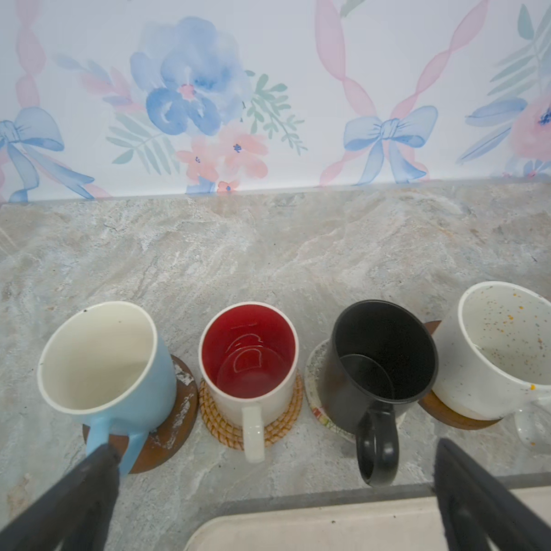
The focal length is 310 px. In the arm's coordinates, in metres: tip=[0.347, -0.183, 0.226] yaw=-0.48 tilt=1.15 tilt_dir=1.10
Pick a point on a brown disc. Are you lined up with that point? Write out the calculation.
Brown disc: at (171, 419)
Where the gripper would land, going straight down: (271, 521)
Gap right in the picture ≈ -0.096 m
Gap up in the picture ≈ 0.075 m
Picture right, in the arm's axes = (cos(yaw), sin(yaw)) = (cos(-0.48), sin(-0.48)) = (0.887, -0.462)
Picture up, in the arm's axes = (-sin(yaw), cos(yaw)) = (0.462, 0.887)
Move = gap right × picture right + gap up × picture up = -0.096 × (0.887, -0.462) + 0.075 × (0.462, 0.887) = (-0.051, 0.111) m
Target = tip + move = (0.347, -0.183) + (-0.051, 0.111) = (0.296, -0.072) m
Length of the move = √((-0.051)² + 0.111²) = 0.122 m
Lined up (within 0.02 m)? 0.122 ≥ 0.02, so no
